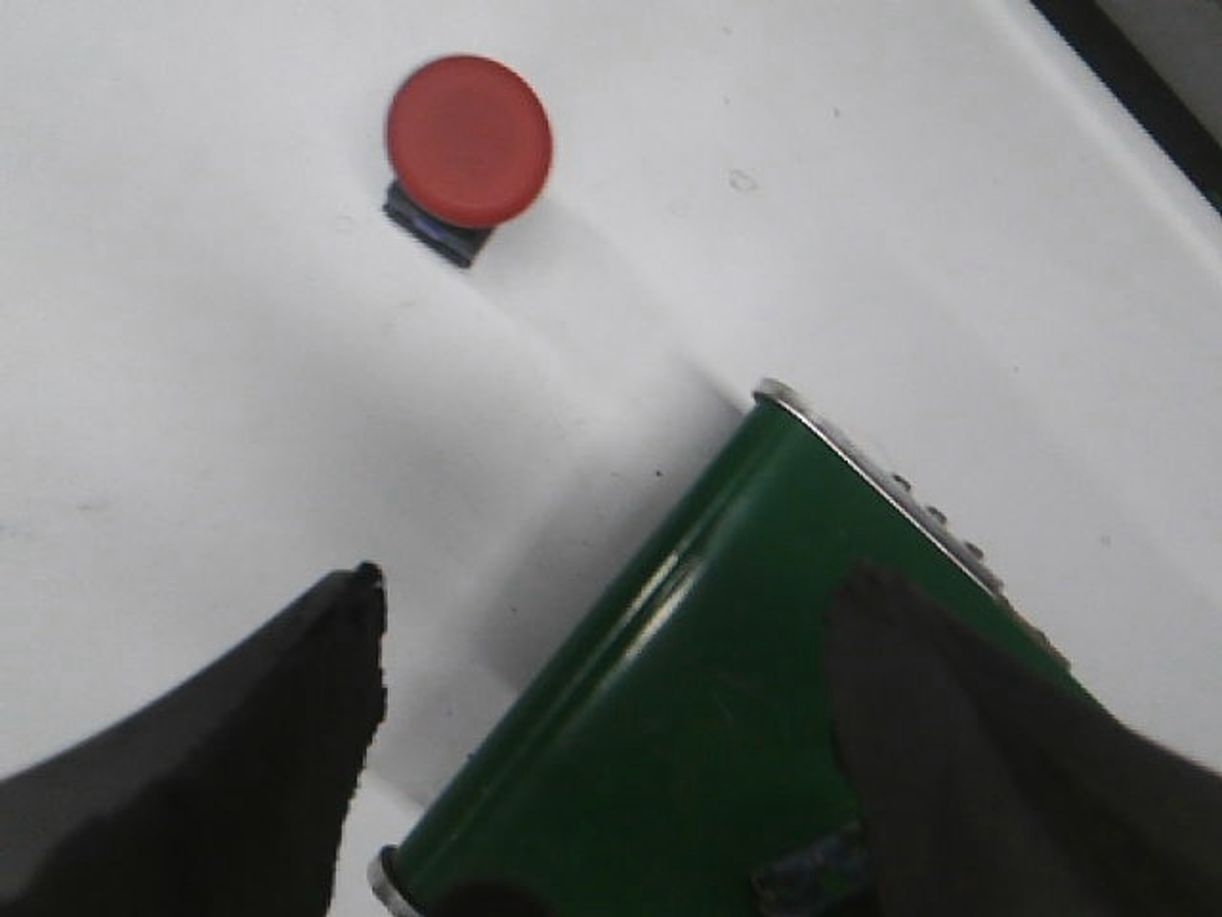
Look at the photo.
A gripper closing on the red button needs an opening of about 3.7 cm.
Seen from the camera, the red button lies at a depth of 21.5 cm.
